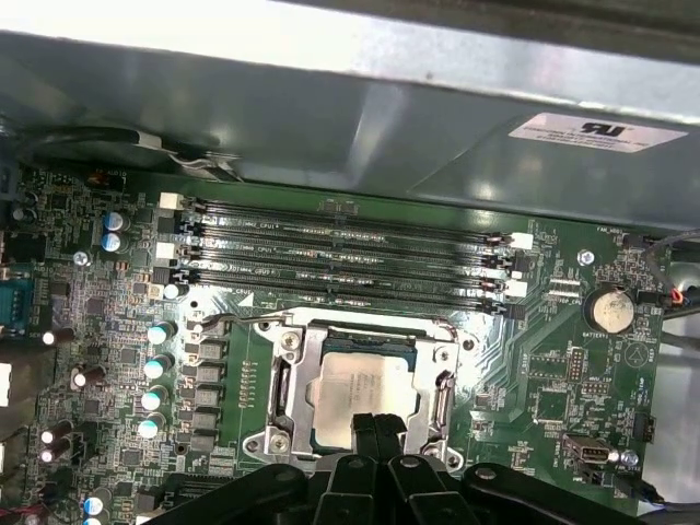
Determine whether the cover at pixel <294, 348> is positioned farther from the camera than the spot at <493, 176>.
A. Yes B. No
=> A
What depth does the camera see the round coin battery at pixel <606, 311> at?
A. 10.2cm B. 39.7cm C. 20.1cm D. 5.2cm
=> C
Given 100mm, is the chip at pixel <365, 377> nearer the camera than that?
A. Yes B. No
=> B
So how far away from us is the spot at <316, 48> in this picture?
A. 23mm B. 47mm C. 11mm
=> B
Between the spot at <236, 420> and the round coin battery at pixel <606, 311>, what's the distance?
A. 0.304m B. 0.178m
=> B
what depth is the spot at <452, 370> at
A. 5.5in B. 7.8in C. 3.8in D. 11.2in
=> B
